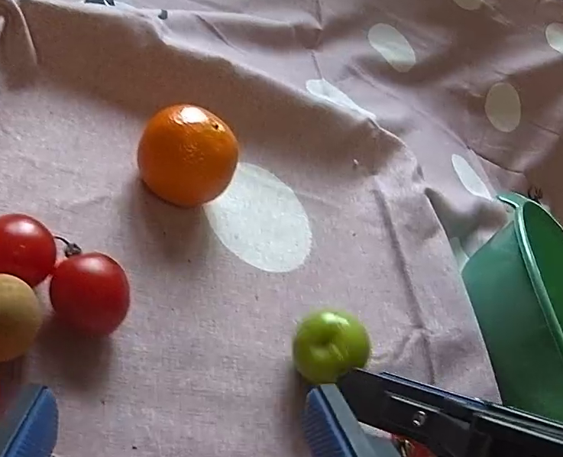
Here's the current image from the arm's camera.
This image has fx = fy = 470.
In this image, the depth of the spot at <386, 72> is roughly 500 mm.
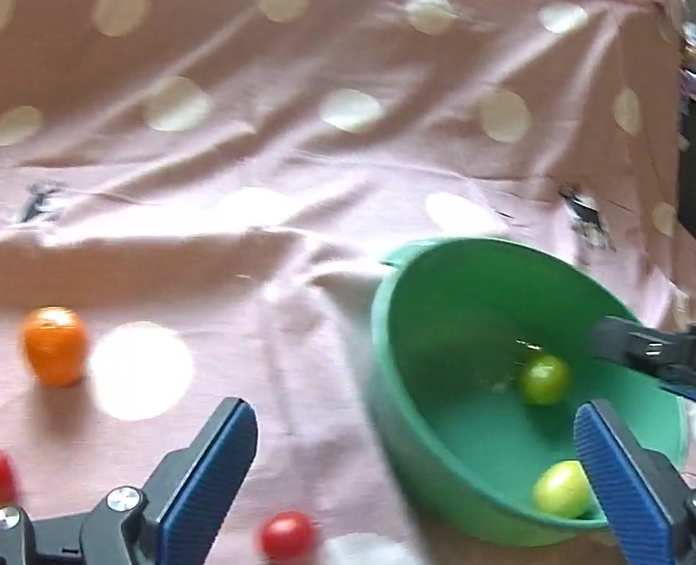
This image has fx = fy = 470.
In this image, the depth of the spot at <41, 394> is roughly 233 mm.
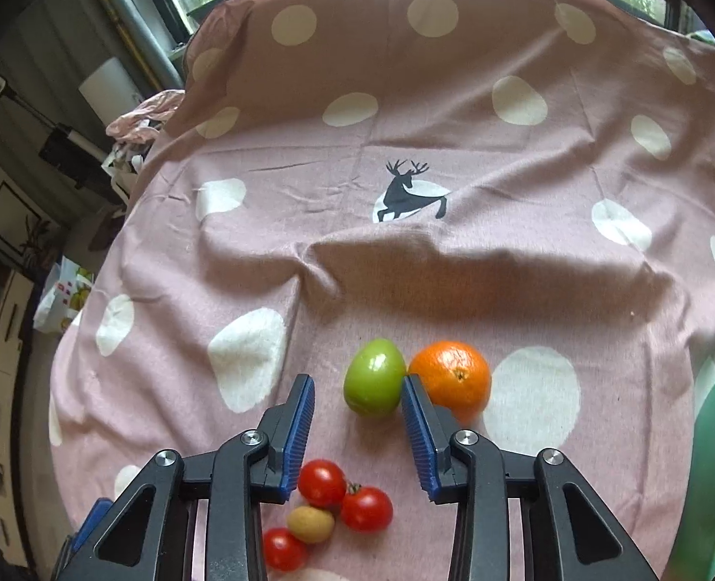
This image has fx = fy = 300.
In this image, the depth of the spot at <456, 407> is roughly 130 mm.
